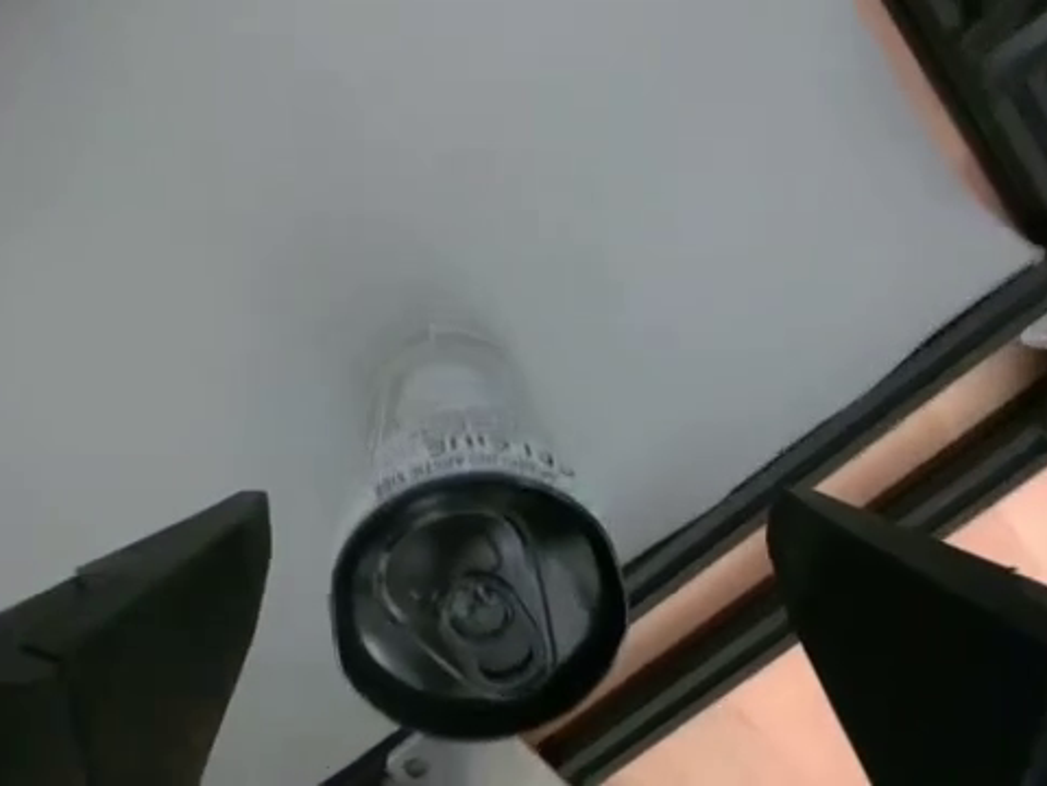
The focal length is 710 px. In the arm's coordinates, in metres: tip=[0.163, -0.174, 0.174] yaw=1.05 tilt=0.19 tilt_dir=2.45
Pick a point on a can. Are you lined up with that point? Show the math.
Can: pixel (480, 608)
Where the gripper would land: (494, 493)
Error right in the picture ≈ -0.003 m
Error up in the picture ≈ -0.021 m
Picture right, in the arm's axes = (cos(yaw), sin(yaw)) = (cos(1.05), sin(1.05)) = (0.498, 0.867)
Picture up, in the arm's axes = (-sin(yaw), cos(yaw)) = (-0.867, 0.498)
Move = error right · picture right + error up · picture up = -0.003 · (0.498, 0.867) + (-0.021) · (-0.867, 0.498) = (0.017, -0.013) m
Goal = tip + move = (0.163, -0.174) + (0.017, -0.013) = (0.180, -0.187) m
Length of the move = √(0.017² + (-0.013)²) = 0.021 m
Lined up (within 0.02 m)? 0.021 ≥ 0.02, so no
